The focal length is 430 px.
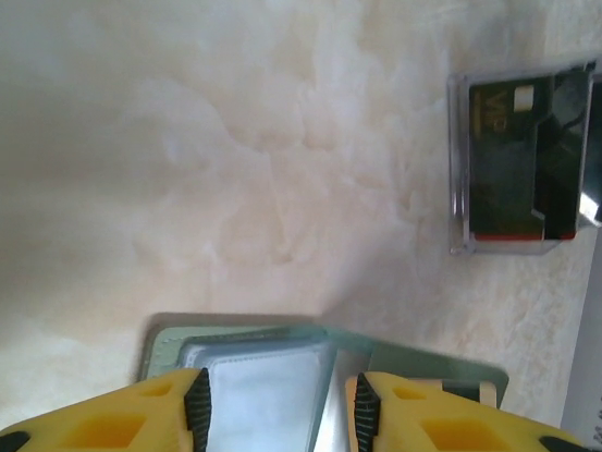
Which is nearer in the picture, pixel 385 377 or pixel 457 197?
pixel 385 377

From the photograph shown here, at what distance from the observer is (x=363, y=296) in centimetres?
20.5

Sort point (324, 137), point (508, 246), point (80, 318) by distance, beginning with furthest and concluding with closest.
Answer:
1. point (508, 246)
2. point (324, 137)
3. point (80, 318)

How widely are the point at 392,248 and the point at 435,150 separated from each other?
0.202 feet

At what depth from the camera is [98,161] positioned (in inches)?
4.22

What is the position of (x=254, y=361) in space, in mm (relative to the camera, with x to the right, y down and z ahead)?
(-17, 49, 153)

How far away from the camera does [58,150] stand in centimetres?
10.0

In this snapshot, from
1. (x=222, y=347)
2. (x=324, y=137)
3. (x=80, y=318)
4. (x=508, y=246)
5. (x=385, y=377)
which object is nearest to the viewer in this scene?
(x=385, y=377)

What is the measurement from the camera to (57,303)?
0.104 m

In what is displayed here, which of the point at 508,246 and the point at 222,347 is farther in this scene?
the point at 508,246

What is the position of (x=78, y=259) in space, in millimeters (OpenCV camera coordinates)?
(-57, 9, 107)

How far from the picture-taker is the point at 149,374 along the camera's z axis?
126 millimetres

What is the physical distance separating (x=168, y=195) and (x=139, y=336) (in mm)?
42

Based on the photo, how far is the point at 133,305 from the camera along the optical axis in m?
0.119

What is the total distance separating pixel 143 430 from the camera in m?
0.063

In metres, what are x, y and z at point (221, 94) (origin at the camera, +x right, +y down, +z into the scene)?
(-0.025, -0.041, 0.132)

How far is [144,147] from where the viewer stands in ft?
0.379

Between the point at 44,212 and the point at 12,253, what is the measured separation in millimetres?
12

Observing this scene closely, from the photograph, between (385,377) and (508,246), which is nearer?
(385,377)

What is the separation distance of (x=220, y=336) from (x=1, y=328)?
6.6 cm

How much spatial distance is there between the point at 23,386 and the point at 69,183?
0.051 meters

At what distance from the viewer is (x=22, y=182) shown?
0.095 metres

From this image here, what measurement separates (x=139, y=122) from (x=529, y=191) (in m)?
0.211
